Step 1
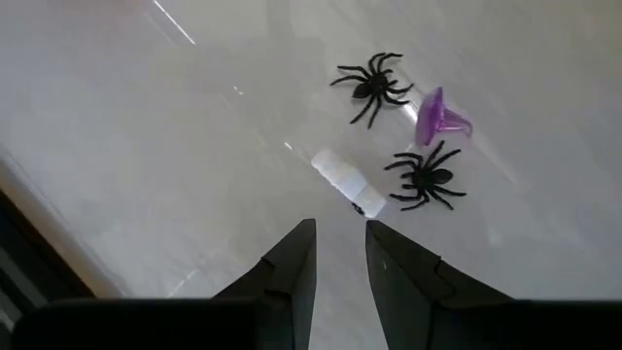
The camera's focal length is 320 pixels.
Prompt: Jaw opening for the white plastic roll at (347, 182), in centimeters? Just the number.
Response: 1.2

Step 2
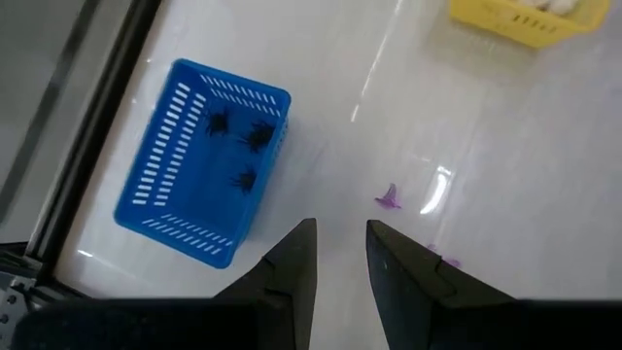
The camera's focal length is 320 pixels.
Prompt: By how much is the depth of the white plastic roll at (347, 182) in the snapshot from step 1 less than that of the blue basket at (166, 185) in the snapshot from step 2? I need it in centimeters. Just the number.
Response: 17.0

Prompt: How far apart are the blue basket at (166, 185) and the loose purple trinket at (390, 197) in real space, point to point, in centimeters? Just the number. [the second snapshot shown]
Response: 21.5

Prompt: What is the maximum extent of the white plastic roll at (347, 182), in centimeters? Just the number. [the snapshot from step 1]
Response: 3.7

